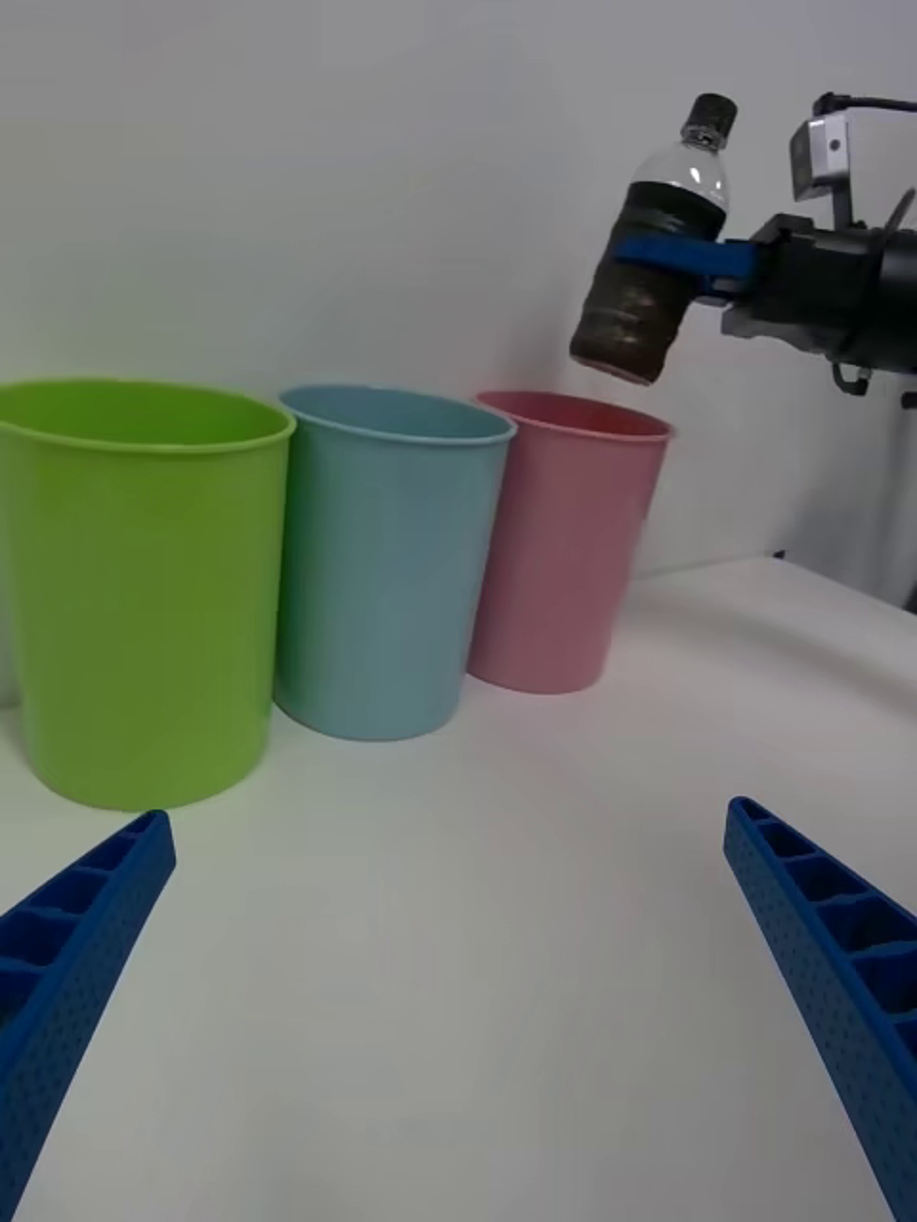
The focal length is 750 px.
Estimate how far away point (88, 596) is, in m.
0.369
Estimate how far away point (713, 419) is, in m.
0.858
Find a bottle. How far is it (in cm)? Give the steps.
Pixel: (625, 319)
Edges: (611, 370), (719, 97)
Apparent size = sqrt((719 - 611)^2 + (370 - 97)^2) = 294 px
Real size: about 16.3 cm
Depth = focal length * real size / apparent size = 750 * 16.3 / 294 = 41.6 cm
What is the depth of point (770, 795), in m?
0.508
